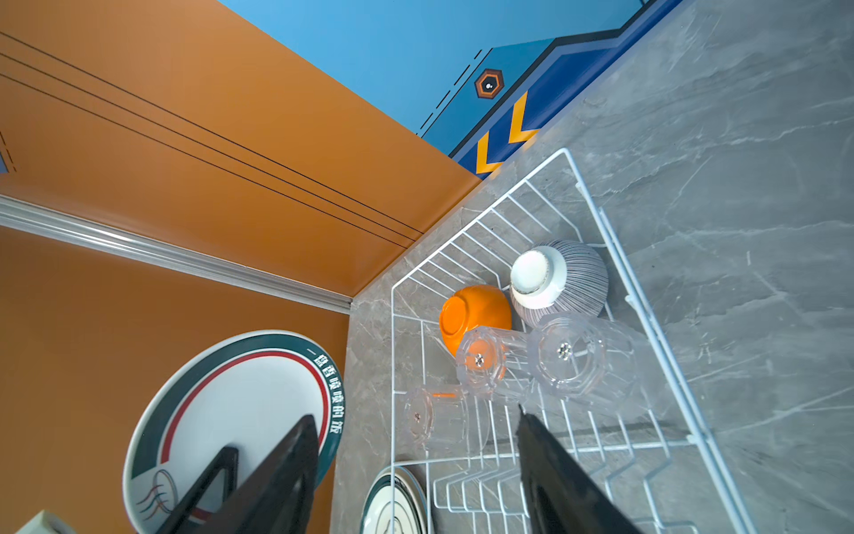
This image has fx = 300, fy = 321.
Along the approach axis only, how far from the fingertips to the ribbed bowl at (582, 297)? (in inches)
Approx. 7.6 in.

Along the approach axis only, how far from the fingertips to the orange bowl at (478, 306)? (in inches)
Approx. 10.5 in.

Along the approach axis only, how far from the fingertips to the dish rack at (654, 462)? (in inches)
Approx. 3.8 in.

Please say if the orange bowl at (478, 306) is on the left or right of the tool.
That's right.

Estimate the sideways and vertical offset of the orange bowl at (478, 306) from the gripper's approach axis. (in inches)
Shift 3.4 in to the right and 5.7 in down.

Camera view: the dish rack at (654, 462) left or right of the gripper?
Right, as far as I can tell.

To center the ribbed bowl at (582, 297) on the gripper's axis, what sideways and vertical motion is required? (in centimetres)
The in-plane displacement from the gripper axis to the ribbed bowl at (582, 297) amounts to 17.2 cm to the right and 8.2 cm down.

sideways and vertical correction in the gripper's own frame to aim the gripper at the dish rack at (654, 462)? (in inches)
To center the dish rack at (654, 462) on the tool axis, the gripper moves 8.4 in to the right and 7.2 in down.

